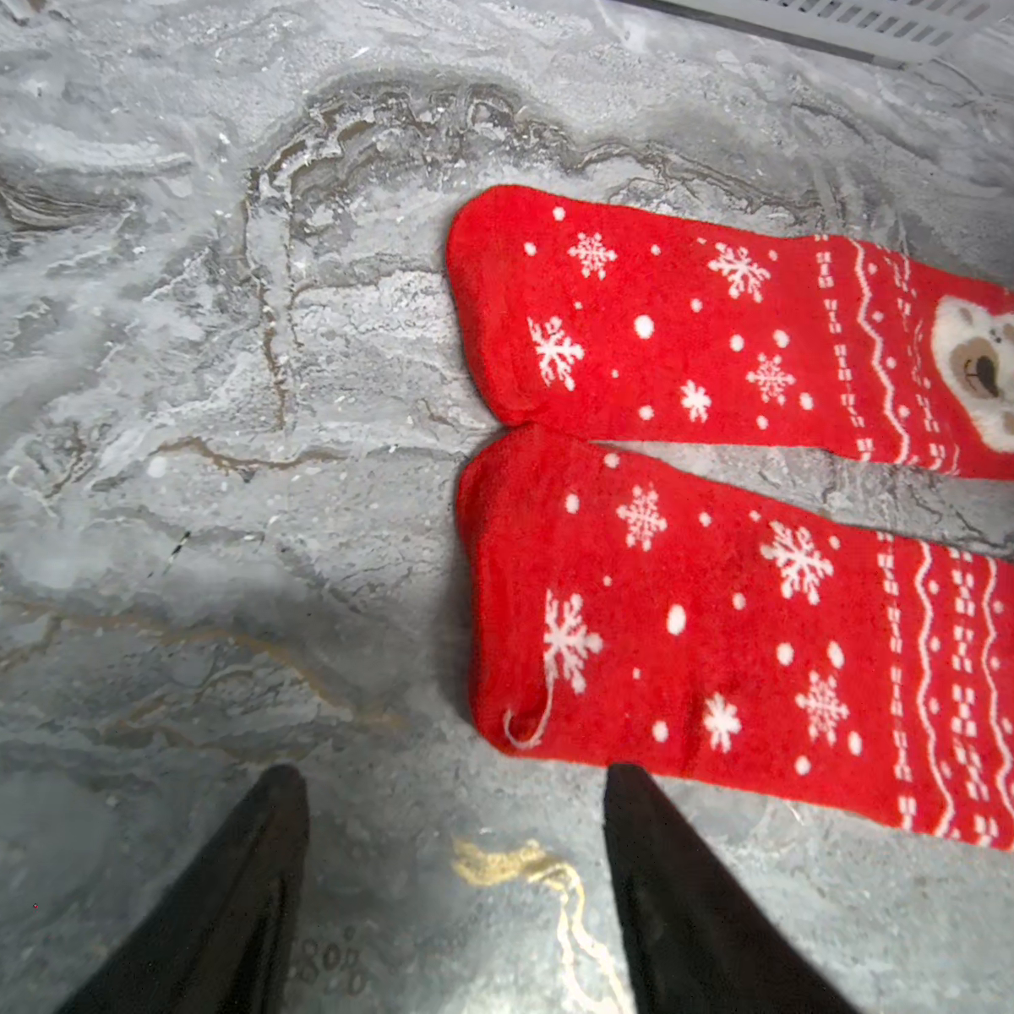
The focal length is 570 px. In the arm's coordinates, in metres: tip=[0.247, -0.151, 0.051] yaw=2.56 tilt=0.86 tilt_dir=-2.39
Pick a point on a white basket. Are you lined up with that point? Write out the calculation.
White basket: pixel (902, 33)
Spot straight below the gripper: (411, 775)
Error right in the picture: about 0.208 m
Error up in the picture: about 0.278 m
Picture right, in the arm's axes = (cos(yaw), sin(yaw)) = (cos(2.56), sin(2.56)) = (-0.836, 0.549)
Picture up, in the arm's axes = (-sin(yaw), cos(yaw)) = (-0.549, -0.836)
Move = error right * picture right + error up * picture up = 0.208 * (-0.836, 0.549) + 0.278 * (-0.549, -0.836) = (-0.327, -0.118) m
Goal = tip + move = (0.247, -0.151) + (-0.327, -0.118) = (-0.080, -0.269) m
Length of the move = sqrt((-0.327)^2 + (-0.118)^2) = 0.348 m
Lined up (within 0.02 m)? 0.348 >= 0.02, so no
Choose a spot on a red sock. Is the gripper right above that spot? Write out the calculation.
Red sock: pixel (642, 325)
Spot straight below the gripper: (411, 775)
Error right in the picture: about 0.072 m
Error up in the picture: about 0.127 m
Picture right, in the arm's axes = (cos(yaw), sin(yaw)) = (cos(2.56), sin(2.56)) = (-0.836, 0.549)
Picture up, in the arm's axes = (-sin(yaw), cos(yaw)) = (-0.549, -0.836)
Move = error right * picture right + error up * picture up = 0.072 * (-0.836, 0.549) + 0.127 * (-0.549, -0.836) = (-0.130, -0.067) m
Goal = tip + move = (0.247, -0.151) + (-0.130, -0.067) = (0.117, -0.218) m
Length of the move = sqrt((-0.130)^2 + (-0.067)^2) = 0.146 m
Lined up (within 0.02 m)? 0.146 >= 0.02, so no
